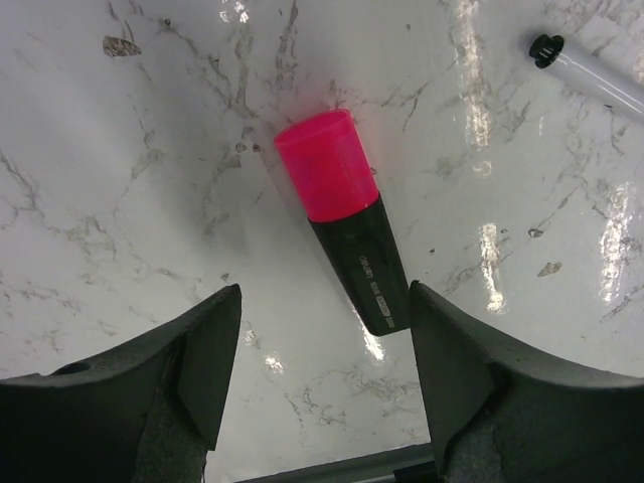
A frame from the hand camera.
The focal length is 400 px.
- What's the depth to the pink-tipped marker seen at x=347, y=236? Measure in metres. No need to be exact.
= 0.14
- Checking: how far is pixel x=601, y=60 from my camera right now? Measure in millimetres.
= 126
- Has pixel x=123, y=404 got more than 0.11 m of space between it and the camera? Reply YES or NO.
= NO
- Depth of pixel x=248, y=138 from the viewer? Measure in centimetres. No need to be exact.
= 14
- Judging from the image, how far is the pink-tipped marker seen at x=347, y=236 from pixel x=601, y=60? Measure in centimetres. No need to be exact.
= 10
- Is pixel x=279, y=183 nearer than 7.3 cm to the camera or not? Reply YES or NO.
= NO
